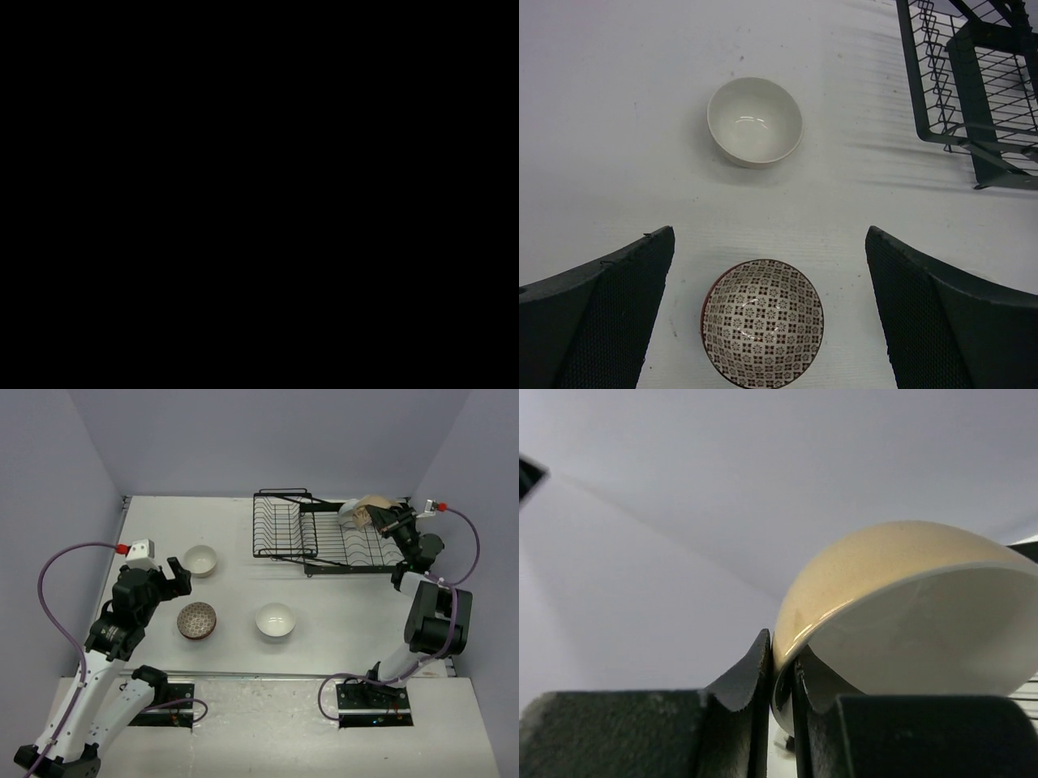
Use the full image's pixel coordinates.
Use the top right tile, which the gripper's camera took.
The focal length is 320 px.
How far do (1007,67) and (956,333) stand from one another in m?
0.71

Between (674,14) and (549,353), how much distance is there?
1.654 feet

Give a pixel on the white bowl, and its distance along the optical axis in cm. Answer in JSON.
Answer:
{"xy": [755, 121], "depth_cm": 44.0}

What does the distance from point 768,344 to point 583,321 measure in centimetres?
28.1

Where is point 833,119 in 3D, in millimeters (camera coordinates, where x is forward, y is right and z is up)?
(474, 74, 117)

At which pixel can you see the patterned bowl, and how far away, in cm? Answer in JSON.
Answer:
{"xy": [763, 321], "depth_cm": 34.3}

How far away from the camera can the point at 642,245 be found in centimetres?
11.9

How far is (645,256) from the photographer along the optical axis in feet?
0.39

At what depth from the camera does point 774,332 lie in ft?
1.12

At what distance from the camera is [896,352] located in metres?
0.11

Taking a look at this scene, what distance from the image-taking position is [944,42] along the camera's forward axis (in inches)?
22.33

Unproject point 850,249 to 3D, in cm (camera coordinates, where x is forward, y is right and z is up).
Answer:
(42.0, 8.8, -6.9)

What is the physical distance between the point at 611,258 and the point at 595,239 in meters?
0.29

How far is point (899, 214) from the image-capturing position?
1.490 feet

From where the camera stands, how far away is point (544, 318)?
70 millimetres

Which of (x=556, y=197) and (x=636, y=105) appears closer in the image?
(x=556, y=197)

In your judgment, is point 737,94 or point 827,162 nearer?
point 737,94

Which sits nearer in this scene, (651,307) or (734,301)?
(651,307)

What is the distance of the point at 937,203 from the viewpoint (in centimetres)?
47.7
